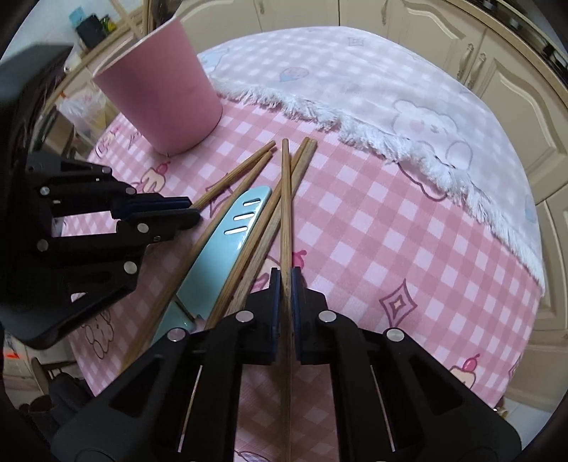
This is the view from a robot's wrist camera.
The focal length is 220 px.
### How far is pixel (342, 71) from the desk seen at (390, 248), in centimeters?
17.9

### How far is pixel (129, 104) from pixel (177, 173), in centimeters?
7.5

### How far is pixel (398, 199) from pixel (142, 105), in centimeters?
19.4

### How far is pixel (267, 345) from pixel (170, 101), in centimeters?
16.6

### What's farther from the viewpoint: the desk seen at (390, 248) or pixel (177, 173)?
pixel (177, 173)

### If you measured from the camera, how much farther would pixel (342, 71) be than pixel (129, 104), in centimeters?
6.7

### Give me the depth of pixel (142, 105). Give it in centimeters.
11.9

### Estimate how far from the lens pixel (398, 199) is. Give it in centimeters.
13.4

